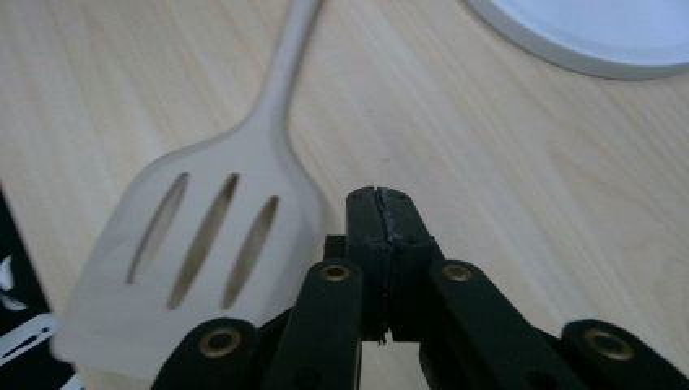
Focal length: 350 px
The distance separating pixel x=387, y=294 and the slotted blade near x=195, y=244 is roughly 11 cm.
The distance separating pixel x=434, y=194 and pixel x=134, y=156 is roughly 15 cm.
The distance separating pixel x=413, y=176 and pixel x=64, y=337 is roughly 17 cm.
